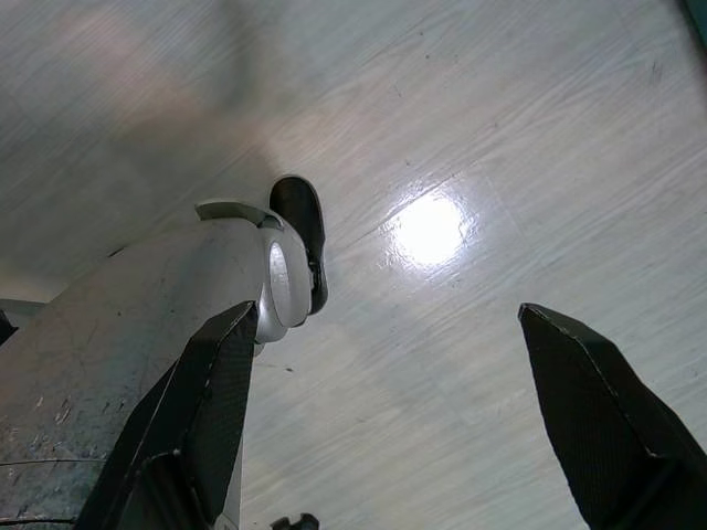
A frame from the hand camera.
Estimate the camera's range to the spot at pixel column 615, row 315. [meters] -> 0.657m
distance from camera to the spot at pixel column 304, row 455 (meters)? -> 0.735m
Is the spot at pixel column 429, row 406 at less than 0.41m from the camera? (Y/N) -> N
